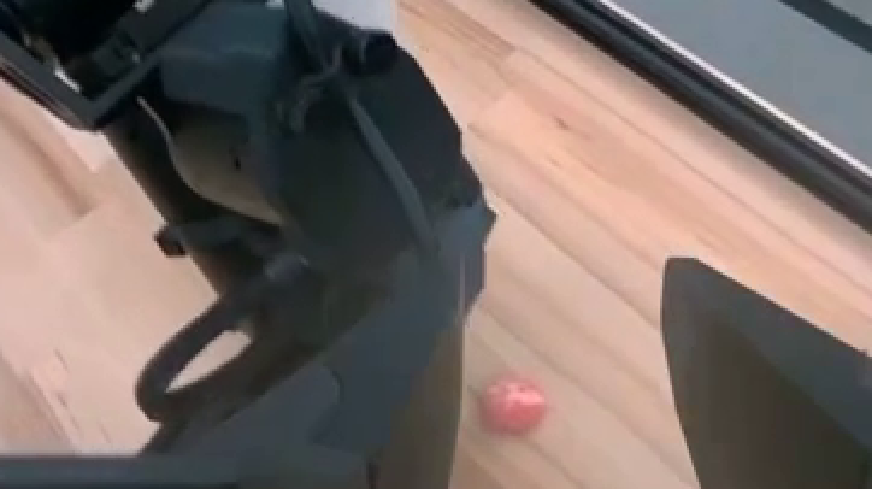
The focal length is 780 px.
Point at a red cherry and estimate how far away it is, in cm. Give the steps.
Position in the image: (514, 405)
Endpoints: (480, 404), (545, 404)
Size in pixels = 545 − 480 = 65 px
True size ≈ 3.3 cm
Distance from the camera = focal length × true size ÷ size in pixels = 780 × 3.3 ÷ 65 = 39.6 cm
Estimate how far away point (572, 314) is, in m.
0.430
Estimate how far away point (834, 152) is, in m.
0.474
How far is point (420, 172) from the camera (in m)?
0.241
